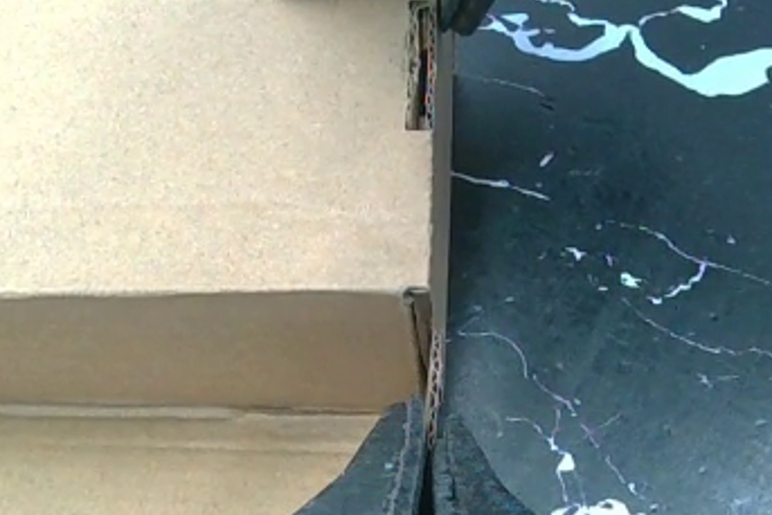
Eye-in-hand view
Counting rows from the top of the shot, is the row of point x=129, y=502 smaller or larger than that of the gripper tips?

Larger.

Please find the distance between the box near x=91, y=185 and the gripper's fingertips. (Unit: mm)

About 71 mm.

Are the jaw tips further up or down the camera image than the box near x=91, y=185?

Down.

